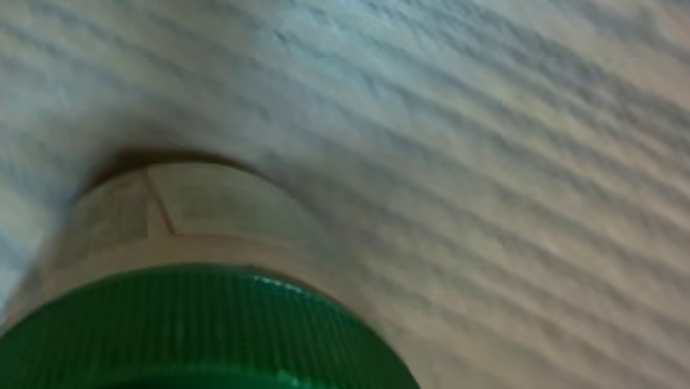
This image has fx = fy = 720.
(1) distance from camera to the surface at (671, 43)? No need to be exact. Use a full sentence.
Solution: In this image, the depth of the surface at (671, 43) is roughly 16 cm.
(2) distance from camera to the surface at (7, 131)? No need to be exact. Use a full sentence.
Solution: In this image, the depth of the surface at (7, 131) is roughly 14 cm.
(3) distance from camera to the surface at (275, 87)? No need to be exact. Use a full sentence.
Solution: In this image, the depth of the surface at (275, 87) is roughly 15 cm.
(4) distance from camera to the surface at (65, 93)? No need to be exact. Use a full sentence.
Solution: In this image, the depth of the surface at (65, 93) is roughly 14 cm.
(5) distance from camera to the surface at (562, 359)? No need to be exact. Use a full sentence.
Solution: In this image, the depth of the surface at (562, 359) is roughly 18 cm.
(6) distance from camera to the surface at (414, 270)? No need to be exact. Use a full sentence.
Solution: In this image, the depth of the surface at (414, 270) is roughly 16 cm.
